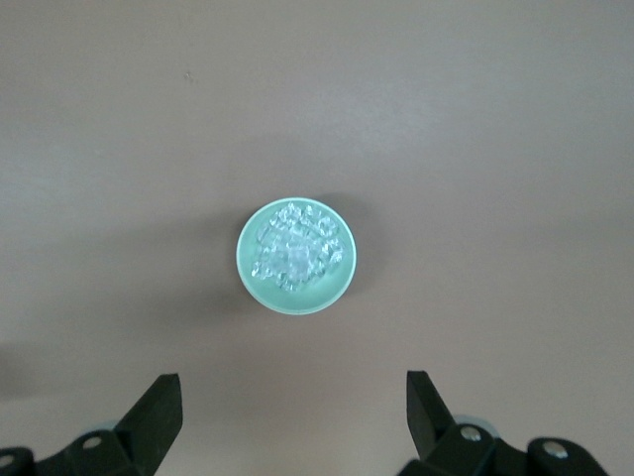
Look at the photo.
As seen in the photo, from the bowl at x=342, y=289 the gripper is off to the left.
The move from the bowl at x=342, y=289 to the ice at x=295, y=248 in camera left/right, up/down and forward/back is 0.054 m to the left, 0.046 m up and 0.017 m forward.
